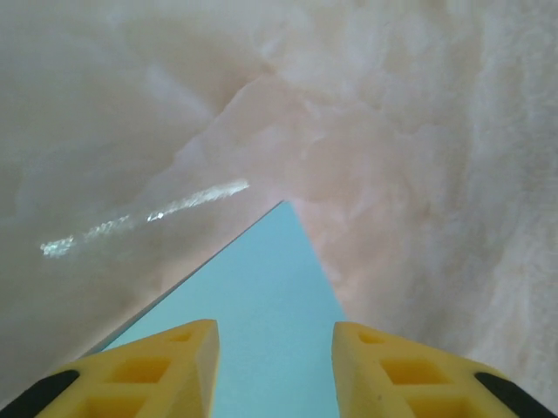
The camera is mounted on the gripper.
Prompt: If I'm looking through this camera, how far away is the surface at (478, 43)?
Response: The surface at (478, 43) appears at a camera distance of 23.9 centimeters.

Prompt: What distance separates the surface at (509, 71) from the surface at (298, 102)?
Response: Measured point to point, the surface at (509, 71) and the surface at (298, 102) are 23.5 centimeters apart.

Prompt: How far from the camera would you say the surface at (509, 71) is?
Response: The surface at (509, 71) sits 27.4 centimeters from the camera.

